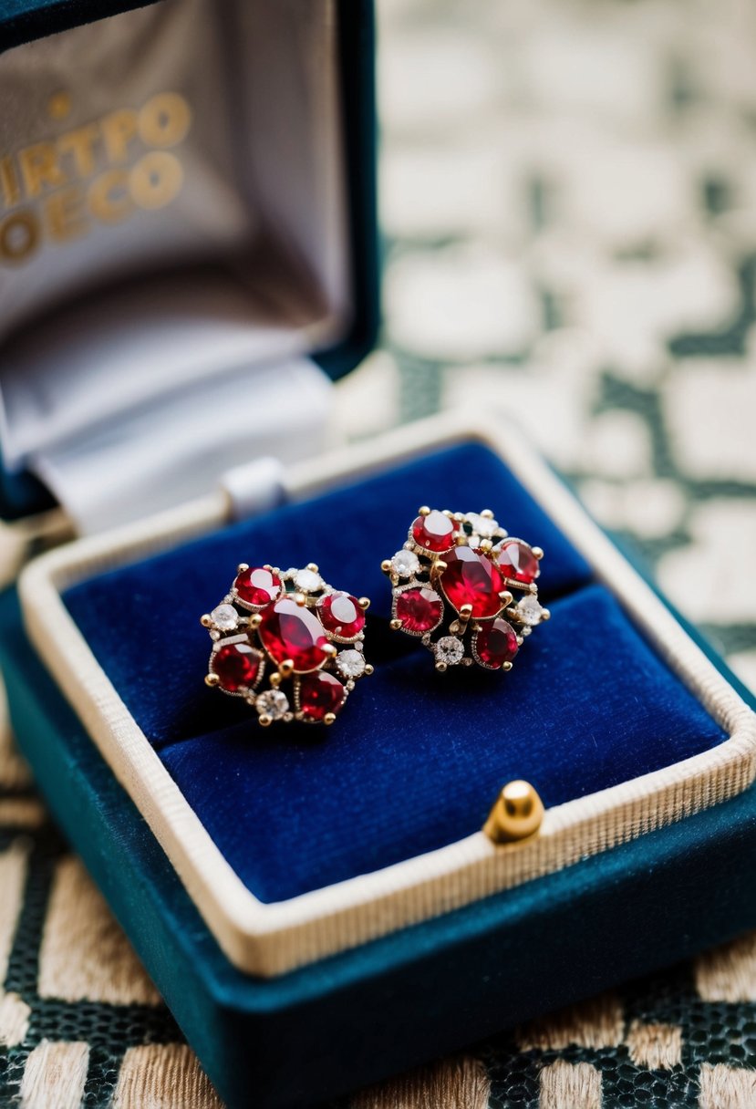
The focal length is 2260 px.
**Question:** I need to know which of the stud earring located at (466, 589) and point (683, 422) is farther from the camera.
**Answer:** Point (683, 422).

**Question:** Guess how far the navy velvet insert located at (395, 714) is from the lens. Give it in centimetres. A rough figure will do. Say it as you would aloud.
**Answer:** Twenty centimetres.

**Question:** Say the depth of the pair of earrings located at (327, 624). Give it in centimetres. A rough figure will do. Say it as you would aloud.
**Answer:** Twenty centimetres.

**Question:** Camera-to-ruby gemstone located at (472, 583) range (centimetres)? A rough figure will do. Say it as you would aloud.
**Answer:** Twenty centimetres.

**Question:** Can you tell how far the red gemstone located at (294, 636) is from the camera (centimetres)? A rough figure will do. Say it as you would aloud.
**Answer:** Nineteen centimetres.

